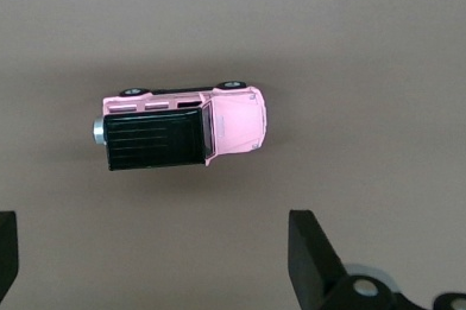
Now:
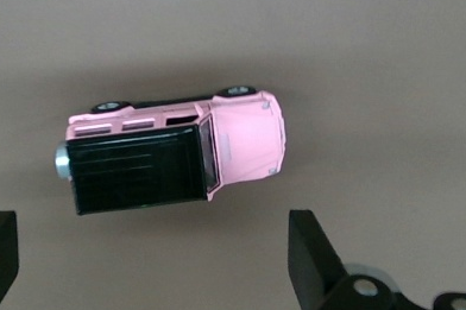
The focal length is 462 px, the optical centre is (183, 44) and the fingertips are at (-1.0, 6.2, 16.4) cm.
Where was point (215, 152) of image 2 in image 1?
[213, 130]
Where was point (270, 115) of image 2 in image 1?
[255, 104]
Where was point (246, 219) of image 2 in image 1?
[234, 183]
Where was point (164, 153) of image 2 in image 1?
[175, 128]
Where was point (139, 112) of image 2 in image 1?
[156, 97]
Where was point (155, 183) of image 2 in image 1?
[168, 150]
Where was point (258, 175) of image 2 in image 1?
[244, 148]
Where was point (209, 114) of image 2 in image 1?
[210, 101]
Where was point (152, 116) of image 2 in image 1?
[167, 101]
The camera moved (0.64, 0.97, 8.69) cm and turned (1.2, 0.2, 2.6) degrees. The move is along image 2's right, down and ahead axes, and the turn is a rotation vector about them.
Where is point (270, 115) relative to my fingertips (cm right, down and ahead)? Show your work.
Match in image 1: (255, 104)
Lens distortion: small, but the parallax is too slight for a reliable depth
Depth ≈ 26.4 cm
Right of the camera = (x - centre x) × depth / focal length = (270 - 183) × 26.4 / 462 = 5.0 cm
Down from the camera = (y - centre y) × depth / focal length = (115 - 44) × 26.4 / 462 = 4.1 cm
Offset = (right, down, depth) - fingertips = (5.0, 4.1, 26.4) - (-1.0, 6.2, 16.4) = (6.0, -2.1, 10.0) cm
If I closed now, would that point be between the fingertips? no
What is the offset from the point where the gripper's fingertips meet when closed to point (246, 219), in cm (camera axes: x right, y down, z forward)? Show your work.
Match in image 1: (234, 183)
Lens distortion: small
Without the rotation = (234, 183) rotated by (-1.2, -0.2, -2.6) degrees = (239, 191)
Disparity in y = 191 - 219 = -28 px
Pixels from centre = 191 - 44 = 147 px
Depth = (focal length × move down - pixels from centre × move ahead) / disparity = (462 × 0.97 - 147 × 8.69) / (-28) = (448.14 - 1277.43) / (-28) = -829.29 / (-28) = 29.6 cm
Right of the camera = (x - centre x) × depth / focal length = (246 - 183) × 29.6 / 462 = 4.0 cm
Down from the camera = (y - centre y) × depth / focal length = (219 - 44) × 29.6 / 462 = 11.2 cm
Offset = (right, down, depth) - fingertips = (4.0, 11.2, 29.6) - (-1.0, 6.2, 16.4) = (5.0, 5.0, 13.2) cm
If I closed now, would that point be between the fingertips? no
